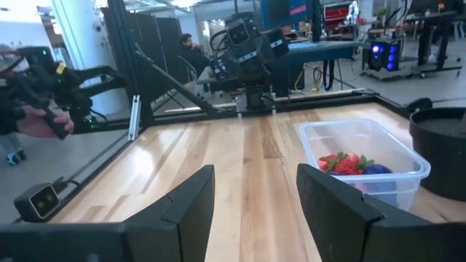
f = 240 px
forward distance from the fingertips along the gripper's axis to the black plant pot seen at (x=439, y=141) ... 17.7 centimetres
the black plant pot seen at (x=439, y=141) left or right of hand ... right
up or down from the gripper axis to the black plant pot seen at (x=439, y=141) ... down
